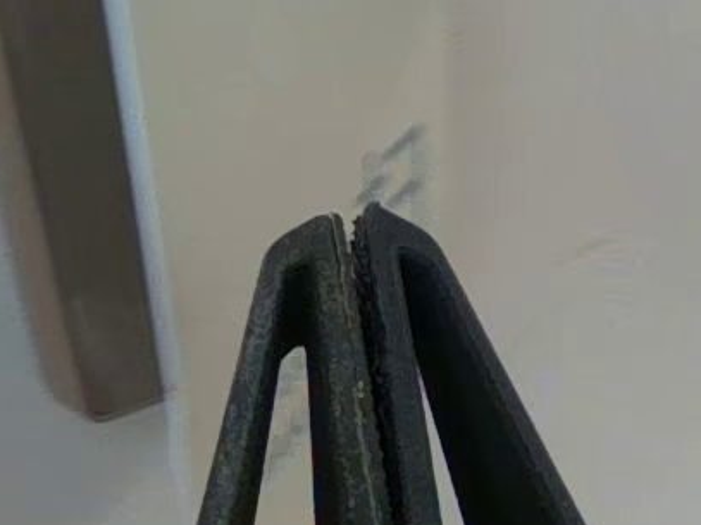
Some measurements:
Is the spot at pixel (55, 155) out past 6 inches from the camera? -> Yes
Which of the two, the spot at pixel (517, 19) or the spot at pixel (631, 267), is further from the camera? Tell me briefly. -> That would be the spot at pixel (631, 267).
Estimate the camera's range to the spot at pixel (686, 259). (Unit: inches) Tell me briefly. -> Close to 14.9 inches.
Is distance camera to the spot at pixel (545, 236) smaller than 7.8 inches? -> No
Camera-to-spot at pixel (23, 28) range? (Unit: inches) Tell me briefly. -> I'd say 8.4 inches.
